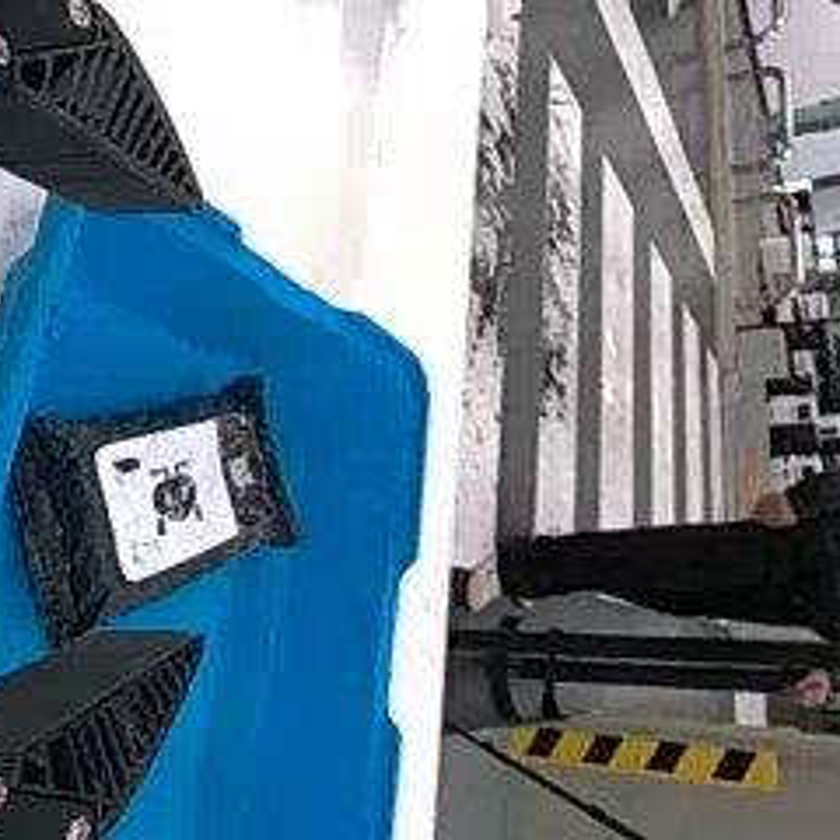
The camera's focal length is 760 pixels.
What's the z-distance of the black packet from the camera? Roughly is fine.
12 inches
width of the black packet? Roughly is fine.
3 inches
